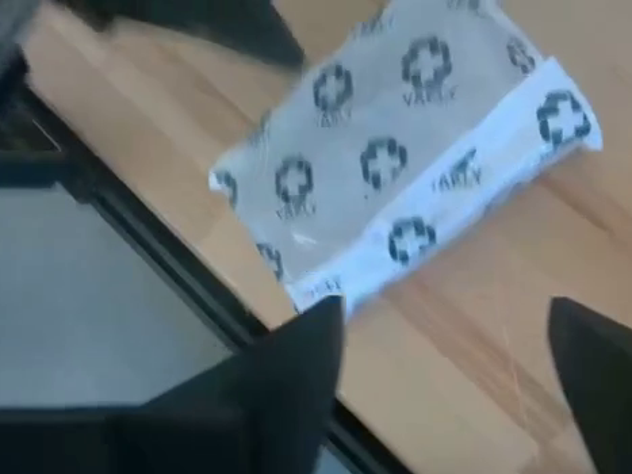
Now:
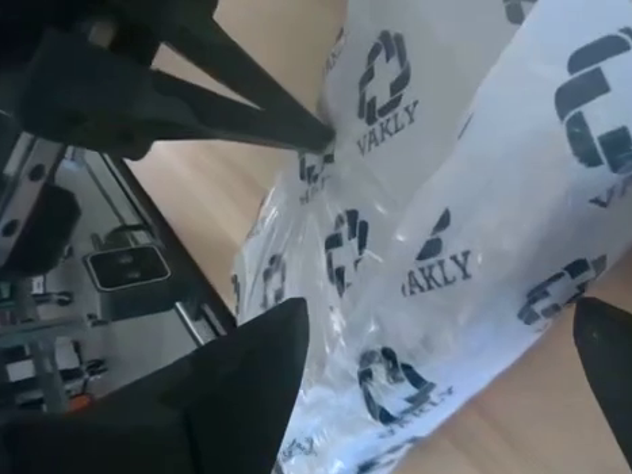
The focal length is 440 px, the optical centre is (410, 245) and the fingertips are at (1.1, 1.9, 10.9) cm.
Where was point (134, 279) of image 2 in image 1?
[17, 147]
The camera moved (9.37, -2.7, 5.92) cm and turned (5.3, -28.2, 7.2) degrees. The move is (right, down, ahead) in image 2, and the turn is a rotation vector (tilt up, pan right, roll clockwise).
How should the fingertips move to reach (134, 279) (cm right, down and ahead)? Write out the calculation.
Same point in image 1: (17, 147)
Lens distortion: small
Without the rotation = (17, 147) rotated by (-5.3, 28.2, -7.2) degrees = (301, 233)
Parallax in x = 301 - 134 = 167 px
Pixels from centre = 301 - 410 = -109 px
Depth = (focal length * move right - pixels from centre * move ahead) / parallax = (440 * 9.37 - (-109) * 5.92) / 167 = (4122.8 - (-645.28)) / 167 = 4768.08 / 167 = 28.6 cm
Right of the camera: about -18.2 cm
Down from the camera: about 2.3 cm
Offset = (right, down, depth) - fingertips = (-18.2, 2.3, 28.6) - (1.1, 1.9, 10.9) = (-19.3, 0.4, 17.7) cm
Between the fingers? no
